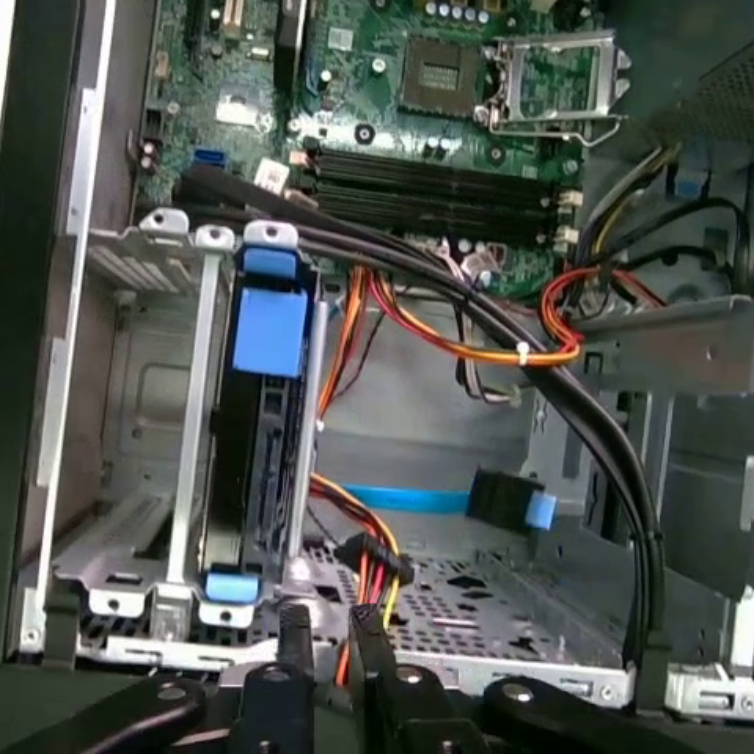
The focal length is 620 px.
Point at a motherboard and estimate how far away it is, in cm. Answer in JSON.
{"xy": [418, 118], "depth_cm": 34.2}
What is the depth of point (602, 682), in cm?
19.6
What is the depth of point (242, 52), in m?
0.336
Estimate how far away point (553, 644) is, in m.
0.236
